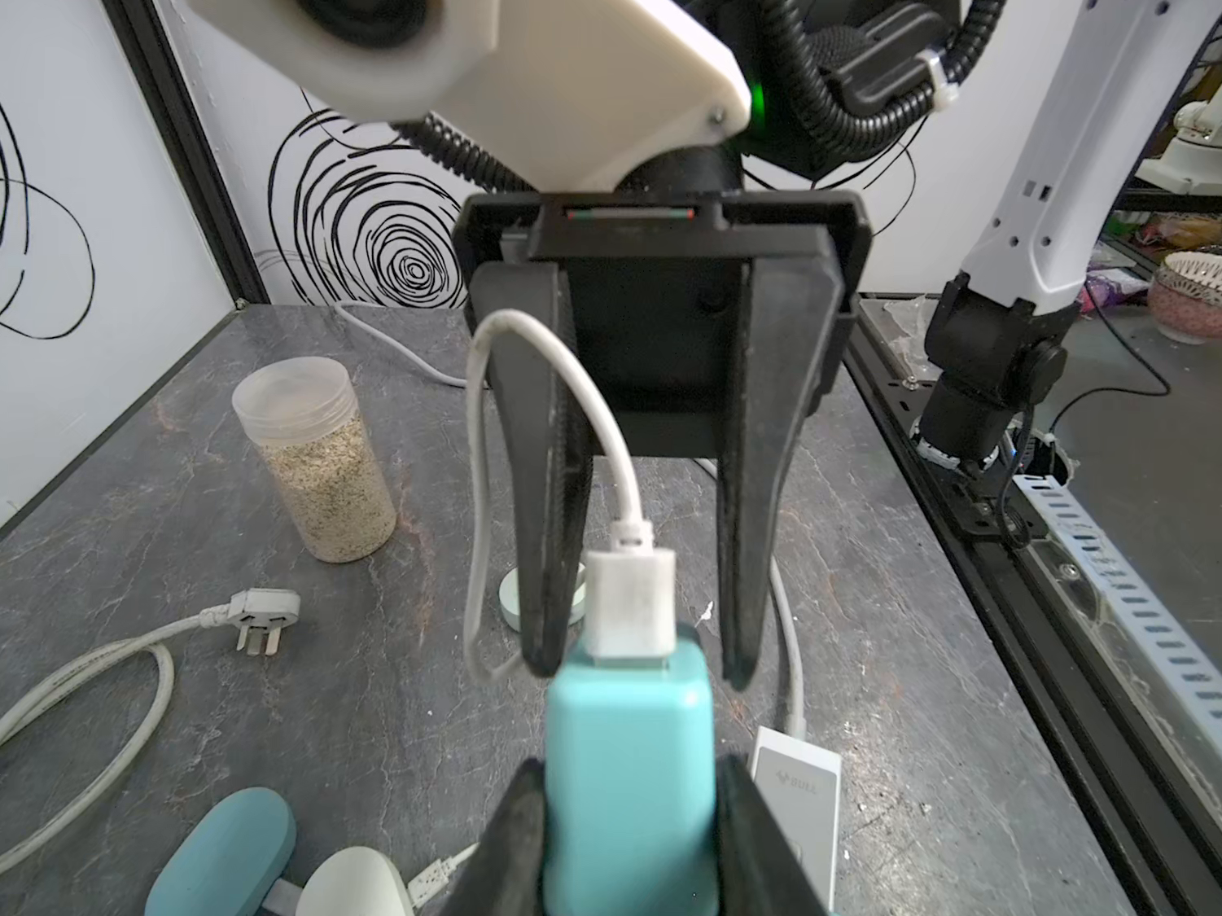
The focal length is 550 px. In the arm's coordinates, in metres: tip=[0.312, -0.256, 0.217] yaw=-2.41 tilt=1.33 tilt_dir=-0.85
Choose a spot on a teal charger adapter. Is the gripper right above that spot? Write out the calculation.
Teal charger adapter: pixel (630, 780)
Spot straight below the gripper: (630, 771)
Error right in the image: about 0.000 m
Error up in the image: about -0.008 m
Image right, in the arm's axes = (cos(yaw), sin(yaw)) = (cos(-2.41), sin(-2.41)) = (-0.744, -0.668)
Image up, in the arm's axes = (-sin(yaw), cos(yaw)) = (0.668, -0.744)
Move = error right * image right + error up * image up = 0.000 * (-0.744, -0.668) + (-0.008) * (0.668, -0.744) = (-0.005, 0.006) m
Target = tip + move = (0.312, -0.256) + (-0.005, 0.006) = (0.307, -0.250) m
Distance to move = sqrt((-0.005)^2 + 0.006^2) = 0.008 m
Lined up (within 0.02 m)? 0.008 < 0.02, so yes
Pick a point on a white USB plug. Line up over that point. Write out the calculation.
White USB plug: pixel (630, 603)
Spot straight below the gripper: (630, 771)
Error right in the image: about 0.000 m
Error up in the image: about 0.012 m
Image right, in the arm's axes = (cos(yaw), sin(yaw)) = (cos(-2.41), sin(-2.41)) = (-0.744, -0.668)
Image up, in the arm's axes = (-sin(yaw), cos(yaw)) = (0.668, -0.744)
Move = error right * image right + error up * image up = 0.000 * (-0.744, -0.668) + 0.012 * (0.668, -0.744) = (0.008, -0.009) m
Target = tip + move = (0.312, -0.256) + (0.008, -0.009) = (0.320, -0.265) m
Distance to move = sqrt(0.008^2 + (-0.009)^2) = 0.012 m
Lined up to begin with (within 0.02 m)? 0.012 < 0.02, so yes
